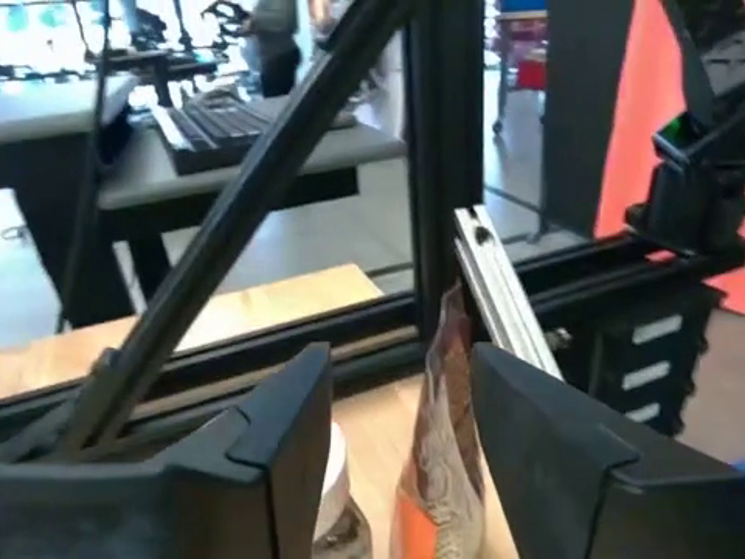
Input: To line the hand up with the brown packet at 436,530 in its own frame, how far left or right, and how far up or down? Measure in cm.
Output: 1.3 centimetres to the right and 6.0 centimetres down
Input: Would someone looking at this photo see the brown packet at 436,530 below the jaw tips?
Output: yes
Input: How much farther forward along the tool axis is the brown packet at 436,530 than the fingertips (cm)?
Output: 1.4 centimetres
